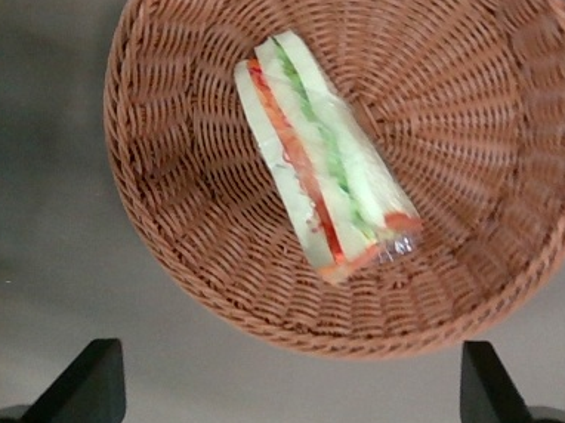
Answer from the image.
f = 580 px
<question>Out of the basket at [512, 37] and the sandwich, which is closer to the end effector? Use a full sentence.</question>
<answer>If you compare the basket and the sandwich, the one nearest the gripper jaws is the sandwich.</answer>
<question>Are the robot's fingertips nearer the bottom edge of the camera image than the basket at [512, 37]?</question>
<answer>Yes.</answer>
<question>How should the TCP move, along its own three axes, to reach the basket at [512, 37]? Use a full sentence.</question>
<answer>It's 11.7 cm right, 9.7 cm up and 19.8 cm forward in the gripper's frame.</answer>
